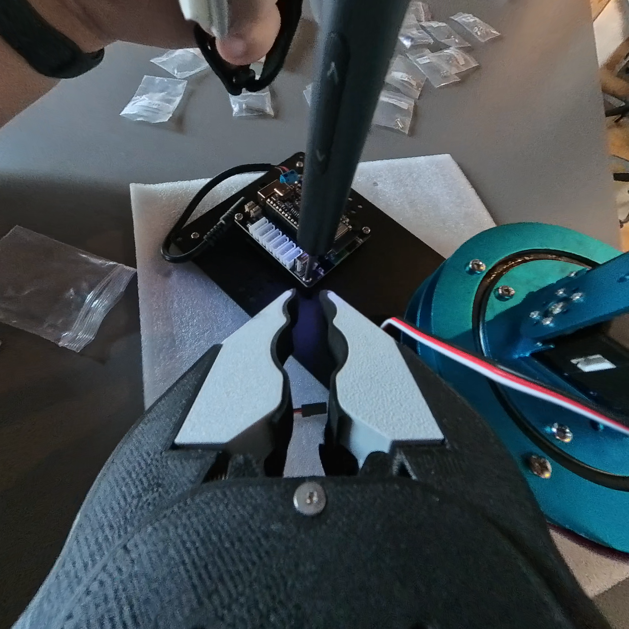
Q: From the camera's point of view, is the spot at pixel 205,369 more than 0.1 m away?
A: no
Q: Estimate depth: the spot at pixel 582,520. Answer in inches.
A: ~3.1 in
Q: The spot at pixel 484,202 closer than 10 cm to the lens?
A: no
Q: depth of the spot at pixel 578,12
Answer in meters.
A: ~0.426 m
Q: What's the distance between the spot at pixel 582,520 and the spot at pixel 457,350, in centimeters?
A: ~6.0 cm
